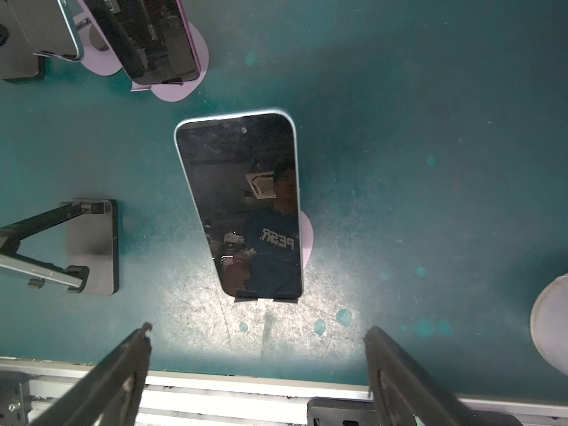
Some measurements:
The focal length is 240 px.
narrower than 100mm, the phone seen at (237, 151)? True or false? True.
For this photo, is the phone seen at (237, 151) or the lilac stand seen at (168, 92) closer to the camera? The phone.
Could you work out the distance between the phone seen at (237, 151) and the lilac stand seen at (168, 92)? 7.7in.
